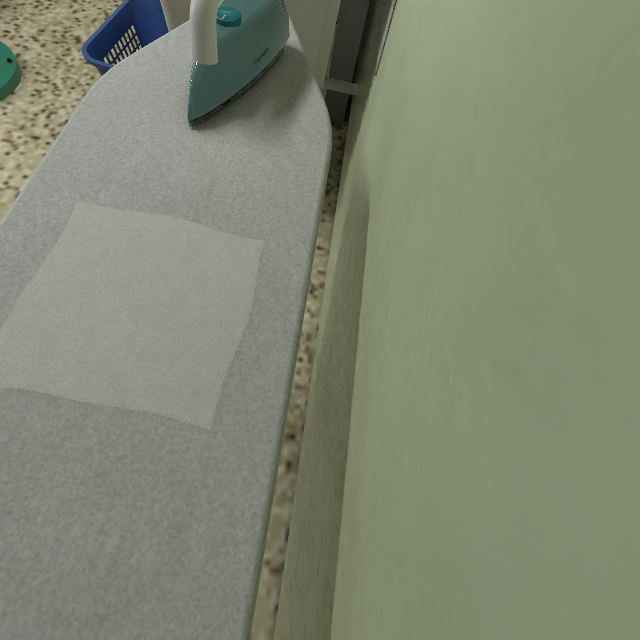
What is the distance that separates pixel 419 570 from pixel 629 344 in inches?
7.23

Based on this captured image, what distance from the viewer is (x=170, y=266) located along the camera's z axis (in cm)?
43.3

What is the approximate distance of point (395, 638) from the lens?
0.233 meters

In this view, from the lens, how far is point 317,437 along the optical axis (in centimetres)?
82.3

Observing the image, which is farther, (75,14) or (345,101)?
(75,14)

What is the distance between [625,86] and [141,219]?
1.542 ft

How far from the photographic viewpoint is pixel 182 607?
0.302 meters

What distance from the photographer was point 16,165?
1.511 m

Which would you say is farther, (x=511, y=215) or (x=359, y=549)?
(x=359, y=549)

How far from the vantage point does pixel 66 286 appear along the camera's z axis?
404mm

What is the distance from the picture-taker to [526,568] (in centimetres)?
13.4

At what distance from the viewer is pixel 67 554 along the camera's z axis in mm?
306

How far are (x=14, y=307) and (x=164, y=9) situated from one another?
1.004 meters

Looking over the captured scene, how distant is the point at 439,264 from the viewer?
274 mm

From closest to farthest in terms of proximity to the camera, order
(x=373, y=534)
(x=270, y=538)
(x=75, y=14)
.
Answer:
(x=373, y=534), (x=270, y=538), (x=75, y=14)

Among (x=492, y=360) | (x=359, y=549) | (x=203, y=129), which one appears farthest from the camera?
(x=203, y=129)

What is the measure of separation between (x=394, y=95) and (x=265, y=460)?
61.6 centimetres

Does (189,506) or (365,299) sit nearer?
(189,506)

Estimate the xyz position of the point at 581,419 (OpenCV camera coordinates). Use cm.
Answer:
(8.9, 3.4, 12.2)

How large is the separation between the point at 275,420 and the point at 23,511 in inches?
9.06

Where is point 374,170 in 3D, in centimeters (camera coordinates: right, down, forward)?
(10.5, -28.8, 69.1)

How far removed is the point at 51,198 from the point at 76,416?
284 millimetres

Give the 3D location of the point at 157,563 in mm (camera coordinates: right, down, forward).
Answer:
(-141, 212, 312)
